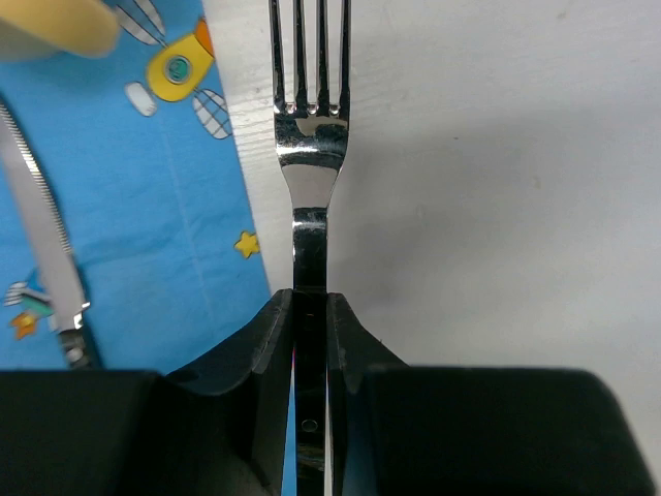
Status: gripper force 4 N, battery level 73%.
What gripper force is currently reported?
The reported gripper force is 4 N.
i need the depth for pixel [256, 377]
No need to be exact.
Close to 7 cm.
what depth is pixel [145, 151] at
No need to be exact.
About 18 cm.
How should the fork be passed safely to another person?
Handle first, tines away from them
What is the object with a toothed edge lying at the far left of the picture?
A serrated knife
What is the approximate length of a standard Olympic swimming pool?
A standard Olympic swimming pool is 50 metres long.
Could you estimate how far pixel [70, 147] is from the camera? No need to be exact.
Around 18 cm.
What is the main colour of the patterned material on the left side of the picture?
The patterned material is mainly blue.
